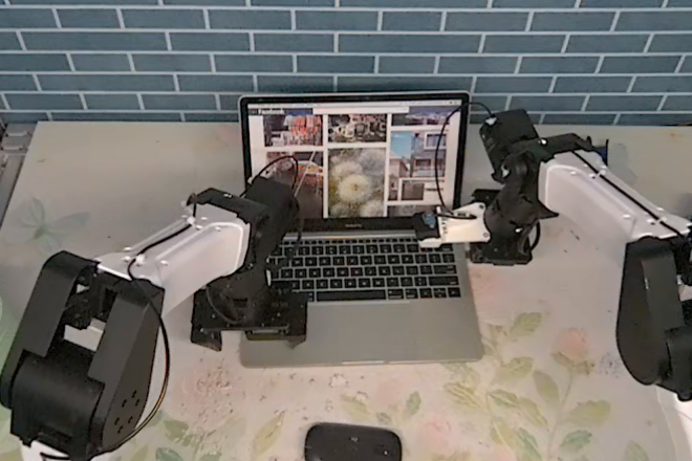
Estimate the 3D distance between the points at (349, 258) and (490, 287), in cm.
19.4
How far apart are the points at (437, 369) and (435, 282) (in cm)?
12.3
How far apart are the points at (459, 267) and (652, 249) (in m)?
0.431
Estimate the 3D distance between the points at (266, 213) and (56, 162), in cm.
57.4
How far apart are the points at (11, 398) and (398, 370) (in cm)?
52.0
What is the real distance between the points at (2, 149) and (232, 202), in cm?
64.3
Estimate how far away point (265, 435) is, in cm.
91.0
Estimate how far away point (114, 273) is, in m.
0.581
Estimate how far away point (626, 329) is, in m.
0.664
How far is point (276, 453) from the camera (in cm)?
89.9
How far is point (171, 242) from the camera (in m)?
0.647
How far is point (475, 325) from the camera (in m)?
1.014
